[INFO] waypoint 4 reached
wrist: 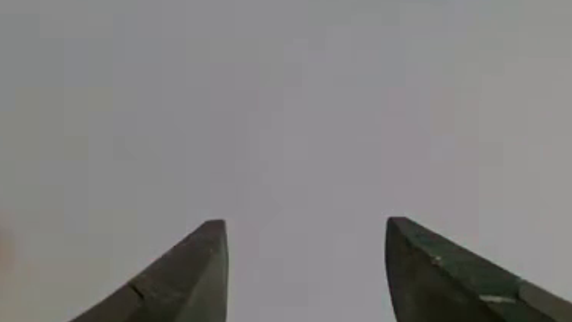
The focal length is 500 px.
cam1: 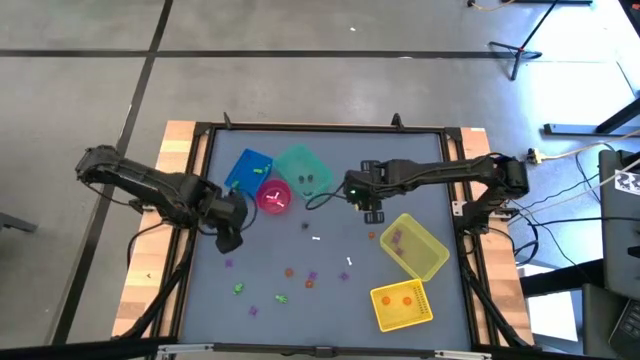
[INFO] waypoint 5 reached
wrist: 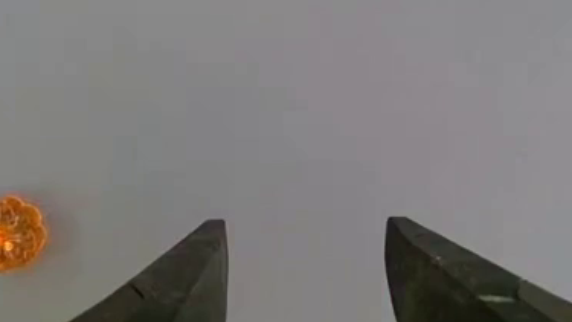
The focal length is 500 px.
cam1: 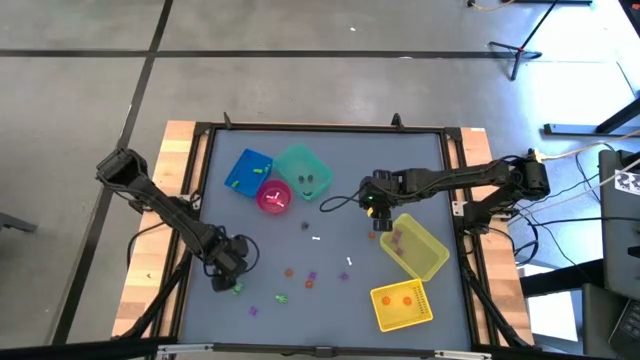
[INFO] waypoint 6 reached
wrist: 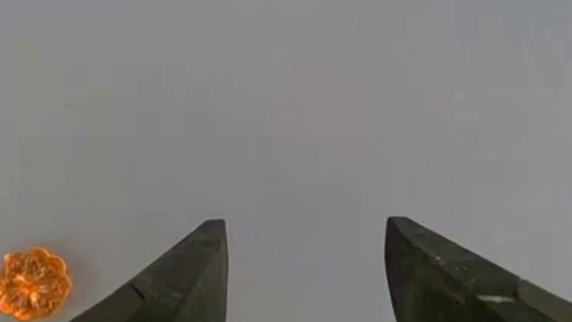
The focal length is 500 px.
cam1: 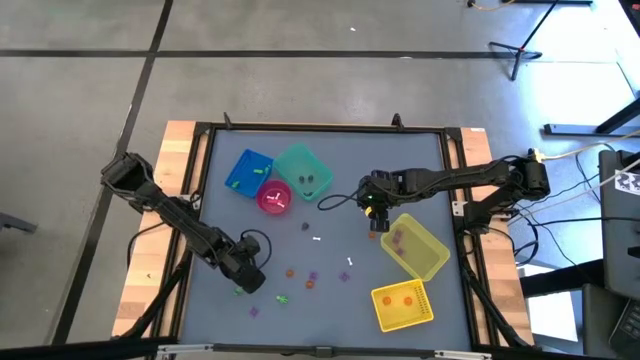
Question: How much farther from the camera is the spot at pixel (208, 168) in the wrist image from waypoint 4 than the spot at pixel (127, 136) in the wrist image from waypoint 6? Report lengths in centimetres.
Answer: 3.7 cm

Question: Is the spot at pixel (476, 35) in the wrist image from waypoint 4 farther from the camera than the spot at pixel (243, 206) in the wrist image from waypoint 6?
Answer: yes

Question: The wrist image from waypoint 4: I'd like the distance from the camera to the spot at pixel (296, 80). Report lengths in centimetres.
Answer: approx. 20.7 cm

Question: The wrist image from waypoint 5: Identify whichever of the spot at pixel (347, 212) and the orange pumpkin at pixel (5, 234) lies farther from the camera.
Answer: the spot at pixel (347, 212)

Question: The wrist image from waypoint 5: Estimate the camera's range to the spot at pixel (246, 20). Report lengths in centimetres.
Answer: approx. 16.7 cm

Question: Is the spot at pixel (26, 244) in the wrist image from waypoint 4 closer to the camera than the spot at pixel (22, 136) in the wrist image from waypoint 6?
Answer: no

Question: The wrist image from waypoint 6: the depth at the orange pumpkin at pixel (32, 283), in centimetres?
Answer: approx. 15.5 cm

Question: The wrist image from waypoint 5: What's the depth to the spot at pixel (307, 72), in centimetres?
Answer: approx. 17.3 cm

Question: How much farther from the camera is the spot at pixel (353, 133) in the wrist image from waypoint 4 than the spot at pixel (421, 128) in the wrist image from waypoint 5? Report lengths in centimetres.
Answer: 3.7 cm

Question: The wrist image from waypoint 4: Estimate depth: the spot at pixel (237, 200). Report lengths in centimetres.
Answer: approx. 20.9 cm

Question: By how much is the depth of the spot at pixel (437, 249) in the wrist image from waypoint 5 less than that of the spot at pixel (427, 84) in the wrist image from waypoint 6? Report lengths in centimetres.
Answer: 9.8 cm

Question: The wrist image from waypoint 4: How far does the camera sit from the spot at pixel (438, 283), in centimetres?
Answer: approx. 8.1 cm

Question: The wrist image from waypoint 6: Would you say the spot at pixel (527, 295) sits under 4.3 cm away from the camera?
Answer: no

